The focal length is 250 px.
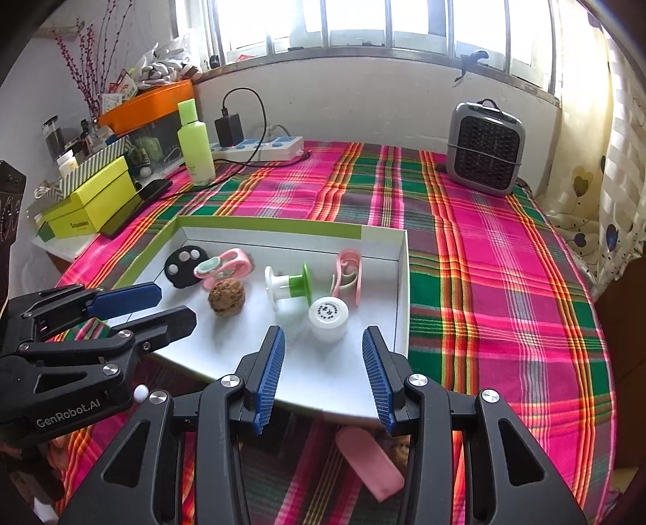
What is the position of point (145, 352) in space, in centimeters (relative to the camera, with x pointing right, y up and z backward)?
(-8.7, -4.1, -9.7)

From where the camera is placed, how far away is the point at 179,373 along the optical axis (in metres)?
0.15

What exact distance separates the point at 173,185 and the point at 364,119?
433mm

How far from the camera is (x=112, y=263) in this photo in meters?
0.25

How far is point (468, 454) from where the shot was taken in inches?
2.14

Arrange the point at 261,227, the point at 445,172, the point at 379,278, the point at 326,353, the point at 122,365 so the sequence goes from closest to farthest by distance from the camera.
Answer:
the point at 122,365
the point at 326,353
the point at 379,278
the point at 261,227
the point at 445,172

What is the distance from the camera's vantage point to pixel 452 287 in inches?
7.53

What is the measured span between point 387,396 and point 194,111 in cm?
43.2

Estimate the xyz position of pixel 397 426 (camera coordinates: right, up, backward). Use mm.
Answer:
(24, -49, -65)

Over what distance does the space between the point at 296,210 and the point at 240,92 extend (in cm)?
46.9

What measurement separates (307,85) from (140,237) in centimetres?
47.5

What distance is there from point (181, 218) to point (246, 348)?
169 mm

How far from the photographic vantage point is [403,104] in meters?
0.43

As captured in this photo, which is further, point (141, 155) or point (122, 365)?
point (141, 155)

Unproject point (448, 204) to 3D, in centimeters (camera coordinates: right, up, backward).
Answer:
(16.5, 8.7, -28.4)

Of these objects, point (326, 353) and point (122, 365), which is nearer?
point (122, 365)

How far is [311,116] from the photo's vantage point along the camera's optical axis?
20.05 inches

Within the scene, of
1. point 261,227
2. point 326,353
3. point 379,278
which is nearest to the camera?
point 326,353

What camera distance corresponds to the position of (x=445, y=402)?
2.54 inches

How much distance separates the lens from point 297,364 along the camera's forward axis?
0.517 feet

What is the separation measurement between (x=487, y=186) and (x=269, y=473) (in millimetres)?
413

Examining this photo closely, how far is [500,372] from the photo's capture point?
13.4 cm

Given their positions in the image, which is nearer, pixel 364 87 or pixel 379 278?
pixel 379 278
